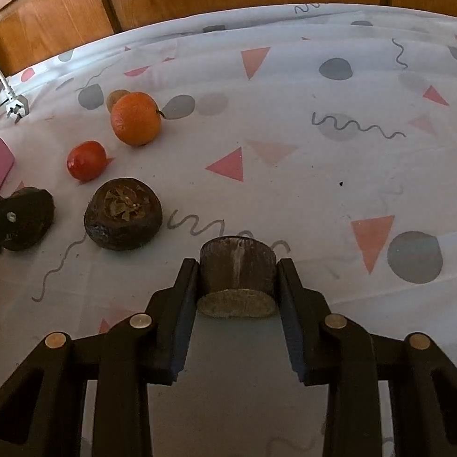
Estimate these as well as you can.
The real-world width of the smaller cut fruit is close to 3 centimeters.
